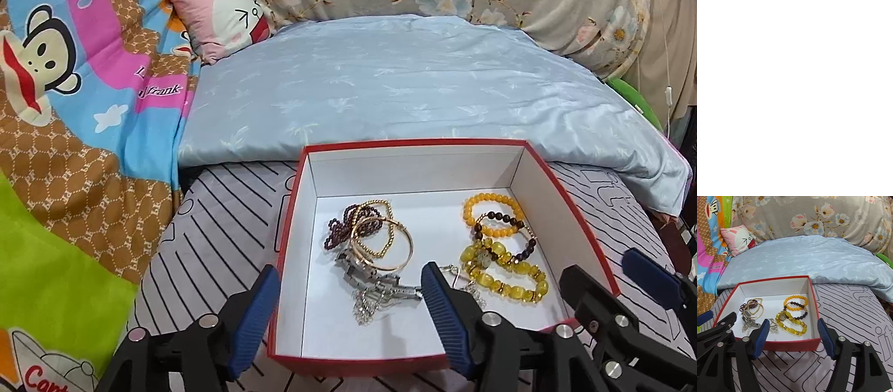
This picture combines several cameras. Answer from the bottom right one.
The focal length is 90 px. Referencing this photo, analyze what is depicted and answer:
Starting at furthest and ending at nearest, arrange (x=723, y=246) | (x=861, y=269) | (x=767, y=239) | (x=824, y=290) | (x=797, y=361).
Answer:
(x=767, y=239)
(x=723, y=246)
(x=861, y=269)
(x=824, y=290)
(x=797, y=361)

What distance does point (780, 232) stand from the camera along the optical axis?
0.855 m

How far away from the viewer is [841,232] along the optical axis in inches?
30.73

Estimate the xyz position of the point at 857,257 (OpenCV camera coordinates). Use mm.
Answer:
(426, -253, 494)

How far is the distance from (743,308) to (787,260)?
30.5cm

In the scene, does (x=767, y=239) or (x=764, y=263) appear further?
(x=767, y=239)

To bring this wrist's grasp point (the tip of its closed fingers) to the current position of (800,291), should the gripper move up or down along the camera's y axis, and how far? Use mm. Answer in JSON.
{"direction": "up", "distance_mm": 48}

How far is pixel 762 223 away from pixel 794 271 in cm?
86.1

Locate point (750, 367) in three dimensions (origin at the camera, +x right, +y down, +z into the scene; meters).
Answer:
(-0.029, 0.048, 0.042)

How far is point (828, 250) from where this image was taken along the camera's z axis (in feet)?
1.804

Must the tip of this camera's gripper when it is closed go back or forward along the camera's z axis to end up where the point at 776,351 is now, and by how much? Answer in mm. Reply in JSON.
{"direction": "forward", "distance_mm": 36}

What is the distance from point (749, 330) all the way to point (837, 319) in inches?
8.92

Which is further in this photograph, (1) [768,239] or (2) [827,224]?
(1) [768,239]

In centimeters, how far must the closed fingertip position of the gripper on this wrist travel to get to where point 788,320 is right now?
10.0

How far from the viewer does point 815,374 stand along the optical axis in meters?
0.122

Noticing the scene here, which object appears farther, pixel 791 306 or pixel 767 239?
pixel 767 239

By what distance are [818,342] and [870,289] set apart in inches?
13.90

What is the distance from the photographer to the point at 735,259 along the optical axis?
57.6 centimetres

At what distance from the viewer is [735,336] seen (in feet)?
0.622

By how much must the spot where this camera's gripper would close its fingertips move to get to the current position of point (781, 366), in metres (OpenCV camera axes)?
(-0.024, 0.098, 0.012)

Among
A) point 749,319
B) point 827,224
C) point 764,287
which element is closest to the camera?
point 749,319

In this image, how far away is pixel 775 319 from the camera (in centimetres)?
22.4

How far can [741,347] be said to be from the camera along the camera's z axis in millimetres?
57

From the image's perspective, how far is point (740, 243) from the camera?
671mm

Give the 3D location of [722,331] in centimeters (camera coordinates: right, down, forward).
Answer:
(-8.2, 4.1, 7.6)

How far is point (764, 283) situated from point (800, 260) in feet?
0.755

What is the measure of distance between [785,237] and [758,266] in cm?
68.8
